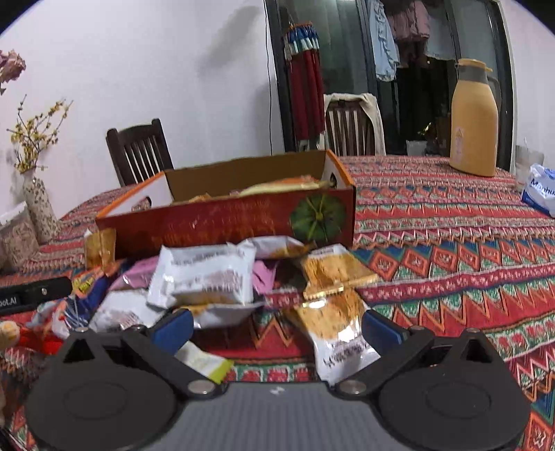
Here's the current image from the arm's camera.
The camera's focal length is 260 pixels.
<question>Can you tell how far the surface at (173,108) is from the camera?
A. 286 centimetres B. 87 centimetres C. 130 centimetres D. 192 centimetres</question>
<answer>C</answer>
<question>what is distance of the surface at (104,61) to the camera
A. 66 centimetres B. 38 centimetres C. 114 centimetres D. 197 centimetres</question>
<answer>A</answer>
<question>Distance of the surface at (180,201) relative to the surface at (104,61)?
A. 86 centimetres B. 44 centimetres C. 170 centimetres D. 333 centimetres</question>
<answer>A</answer>
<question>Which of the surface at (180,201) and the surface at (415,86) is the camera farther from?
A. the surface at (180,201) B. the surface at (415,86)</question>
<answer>B</answer>
